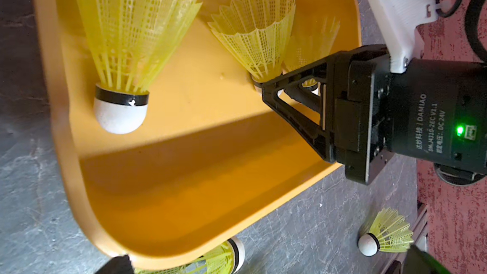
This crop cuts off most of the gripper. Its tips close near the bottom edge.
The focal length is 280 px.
<question>i need the depth for the shuttlecock at (389, 236)
Roughly is fine.</question>
<answer>422 mm</answer>
<question>State the lateral offset of the shallow orange-yellow plastic storage box at (168, 187) with respect to the gripper tips. Roughly is fine.</question>
<answer>left: 69 mm</answer>
<question>Identify whether the shuttlecock at (389, 236) is left or right of the gripper in the image.</question>
<answer>right</answer>
